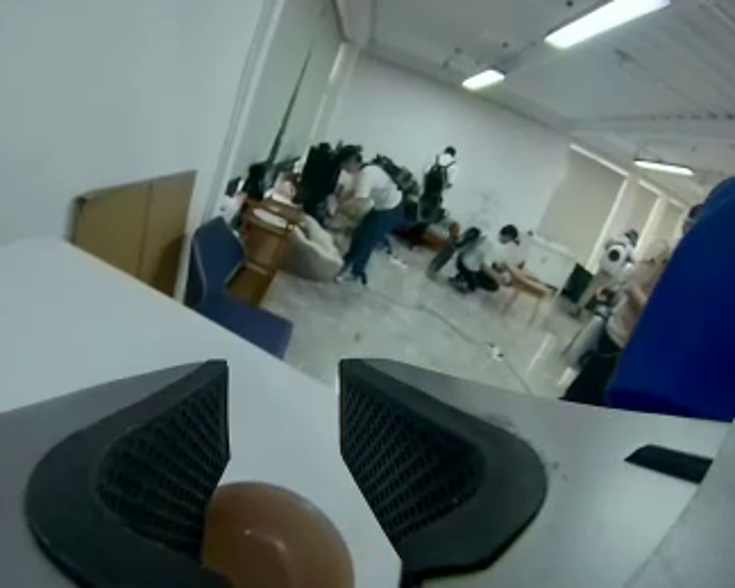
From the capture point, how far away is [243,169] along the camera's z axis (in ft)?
7.766

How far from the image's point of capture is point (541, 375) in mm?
3550

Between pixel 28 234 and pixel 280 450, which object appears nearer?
pixel 280 450

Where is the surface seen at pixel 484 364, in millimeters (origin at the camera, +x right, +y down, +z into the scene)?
(1053, 650, 3254)

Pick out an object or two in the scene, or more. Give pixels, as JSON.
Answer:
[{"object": "bowl", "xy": [273, 570]}]

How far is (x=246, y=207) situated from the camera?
197.0cm

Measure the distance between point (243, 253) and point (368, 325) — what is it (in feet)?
5.045

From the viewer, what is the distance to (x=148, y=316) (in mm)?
378

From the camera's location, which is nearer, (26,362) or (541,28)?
(26,362)

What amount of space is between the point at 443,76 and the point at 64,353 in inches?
202.14

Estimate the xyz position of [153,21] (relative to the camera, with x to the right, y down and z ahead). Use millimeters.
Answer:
(-482, -625, 523)

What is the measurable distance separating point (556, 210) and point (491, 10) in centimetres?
361.1

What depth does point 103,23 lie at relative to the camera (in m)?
0.394

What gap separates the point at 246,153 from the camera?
228.3cm

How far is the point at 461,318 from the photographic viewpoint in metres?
3.856

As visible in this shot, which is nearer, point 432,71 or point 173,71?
point 173,71

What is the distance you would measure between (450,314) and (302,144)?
8.898 feet

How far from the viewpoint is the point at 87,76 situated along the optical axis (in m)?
0.433
